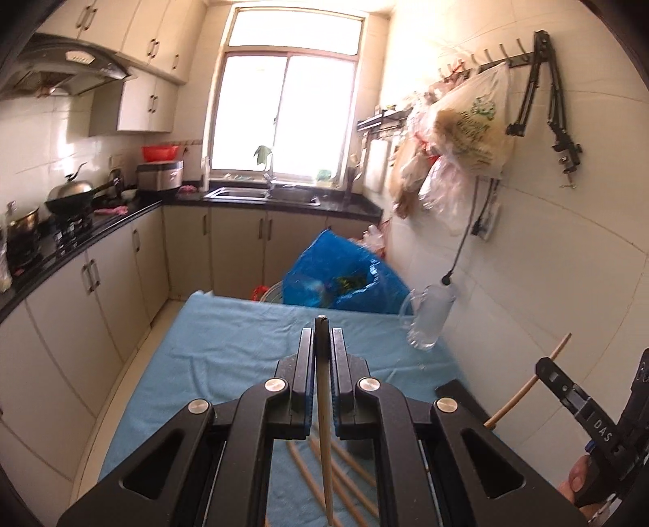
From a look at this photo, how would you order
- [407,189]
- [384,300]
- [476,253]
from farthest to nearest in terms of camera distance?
[407,189]
[384,300]
[476,253]

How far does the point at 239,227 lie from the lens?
1.483m

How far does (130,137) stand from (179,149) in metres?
0.476

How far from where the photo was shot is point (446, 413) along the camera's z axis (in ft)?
0.202

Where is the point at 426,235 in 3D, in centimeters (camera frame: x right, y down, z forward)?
(43.5, -14.9, 97.7)

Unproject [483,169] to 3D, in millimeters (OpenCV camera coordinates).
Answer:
(422, -268, 515)

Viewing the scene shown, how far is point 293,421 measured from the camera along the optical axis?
0.223 feet

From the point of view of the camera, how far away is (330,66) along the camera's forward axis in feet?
5.105

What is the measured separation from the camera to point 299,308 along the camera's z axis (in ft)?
2.196

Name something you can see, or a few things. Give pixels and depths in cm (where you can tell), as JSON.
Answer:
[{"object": "counter", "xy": [81, 239]}, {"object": "wooden chopstick", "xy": [325, 426], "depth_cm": 11.1}, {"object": "glass mug", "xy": [430, 320]}, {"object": "blue table cloth", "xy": [227, 357], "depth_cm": 46.9}, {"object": "blue plastic bag", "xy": [341, 280], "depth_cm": 96.9}]

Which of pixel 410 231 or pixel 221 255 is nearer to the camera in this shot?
pixel 410 231

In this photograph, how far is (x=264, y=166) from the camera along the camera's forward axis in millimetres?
1674

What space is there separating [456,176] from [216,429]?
2.755 feet

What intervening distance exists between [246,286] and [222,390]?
4.370ft

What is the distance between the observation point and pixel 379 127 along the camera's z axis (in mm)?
1502

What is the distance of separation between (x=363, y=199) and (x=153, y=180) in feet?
4.986

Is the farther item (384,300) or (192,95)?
(192,95)

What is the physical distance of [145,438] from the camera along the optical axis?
253 millimetres
